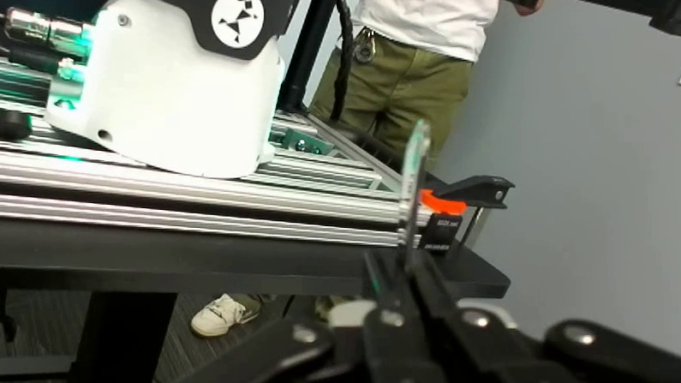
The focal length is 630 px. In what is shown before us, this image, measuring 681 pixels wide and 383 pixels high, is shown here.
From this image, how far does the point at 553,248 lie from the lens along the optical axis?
6.337 feet

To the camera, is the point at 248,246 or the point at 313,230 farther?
the point at 313,230

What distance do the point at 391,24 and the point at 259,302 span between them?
91.8cm

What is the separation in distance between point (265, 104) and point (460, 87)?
4.205ft

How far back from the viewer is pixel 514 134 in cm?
209.5

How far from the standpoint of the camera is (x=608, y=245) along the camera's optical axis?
1.803 m

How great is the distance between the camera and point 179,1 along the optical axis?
1.305 ft

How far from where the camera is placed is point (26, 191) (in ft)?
1.180

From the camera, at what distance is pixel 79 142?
41.1 centimetres

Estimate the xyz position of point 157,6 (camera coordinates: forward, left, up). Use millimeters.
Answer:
(404, 119, 120)

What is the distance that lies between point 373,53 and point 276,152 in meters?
1.160

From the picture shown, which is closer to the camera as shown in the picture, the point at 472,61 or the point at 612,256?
the point at 472,61

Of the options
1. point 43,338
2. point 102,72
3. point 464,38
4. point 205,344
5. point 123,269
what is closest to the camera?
point 123,269

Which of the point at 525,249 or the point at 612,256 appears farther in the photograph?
the point at 525,249

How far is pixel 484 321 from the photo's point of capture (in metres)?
0.130

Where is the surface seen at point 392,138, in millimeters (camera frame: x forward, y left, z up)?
(1741, -139, 143)

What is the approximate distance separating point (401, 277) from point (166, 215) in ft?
0.969

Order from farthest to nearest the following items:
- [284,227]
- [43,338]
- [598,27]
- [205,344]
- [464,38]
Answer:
[598,27] > [205,344] > [464,38] > [43,338] > [284,227]

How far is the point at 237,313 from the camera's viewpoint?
6.198 ft

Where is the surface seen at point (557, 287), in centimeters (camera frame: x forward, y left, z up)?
(190.5, -63.1, -28.4)

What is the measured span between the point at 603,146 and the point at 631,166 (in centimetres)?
10.3

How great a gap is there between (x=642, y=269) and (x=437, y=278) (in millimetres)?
1758

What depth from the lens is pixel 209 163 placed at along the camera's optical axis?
1.425 feet
